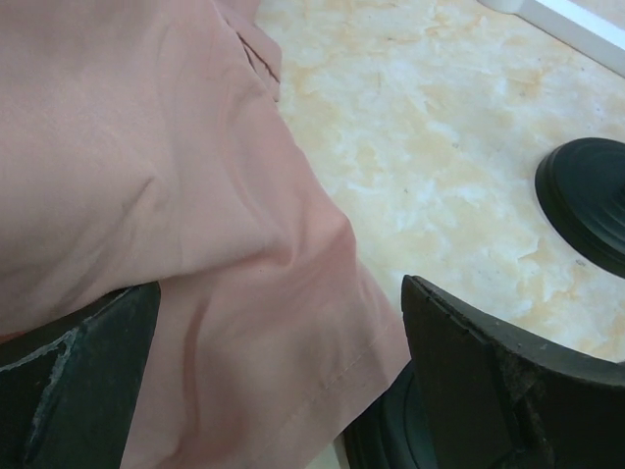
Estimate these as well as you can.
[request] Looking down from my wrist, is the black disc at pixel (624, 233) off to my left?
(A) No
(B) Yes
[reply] A
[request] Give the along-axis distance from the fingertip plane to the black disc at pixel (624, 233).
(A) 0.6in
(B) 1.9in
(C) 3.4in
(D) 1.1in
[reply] C
